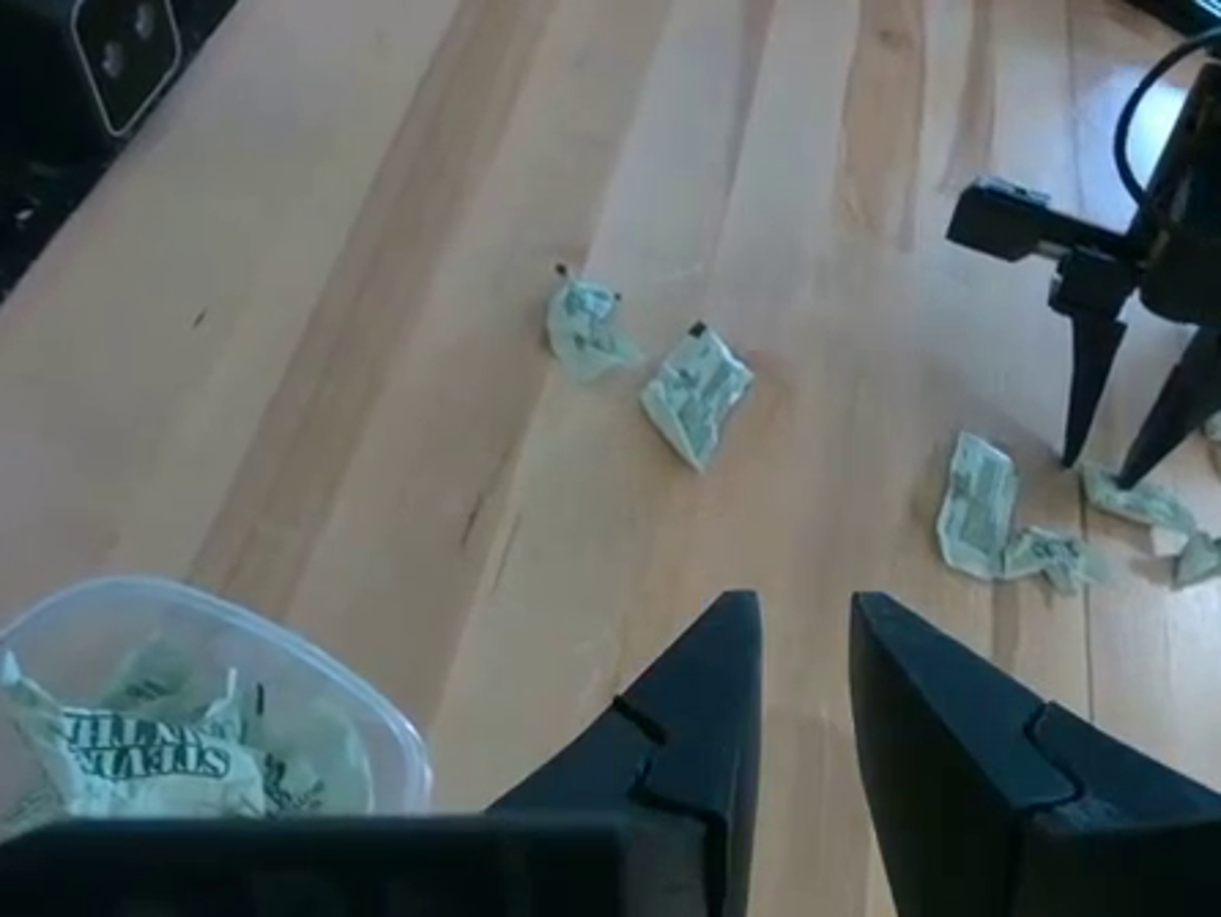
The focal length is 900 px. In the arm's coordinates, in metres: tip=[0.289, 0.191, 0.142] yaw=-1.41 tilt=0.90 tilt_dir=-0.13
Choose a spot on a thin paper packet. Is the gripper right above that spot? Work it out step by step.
Thin paper packet: pixel (699, 384)
Spot straight below the gripper: (580, 816)
Error right in the picture ≈ 0.029 m
Error up in the picture ≈ 0.145 m
Picture right, in the arm's axes = (cos(yaw), sin(yaw)) = (cos(-1.41), sin(-1.41)) = (0.160, -0.987)
Picture up, in the arm's axes = (-sin(yaw), cos(yaw)) = (0.987, 0.160)
Move = error right · picture right + error up · picture up = 0.029 · (0.160, -0.987) + 0.145 · (0.987, 0.160) = (0.148, -0.005) m
New position = tip + move = (0.289, 0.191) + (0.148, -0.005) = (0.437, 0.186) m
Distance to move = √(0.148² + (-0.005)²) = 0.148 m
Lined up (within 0.02 m)? 0.148 ≥ 0.02, so no
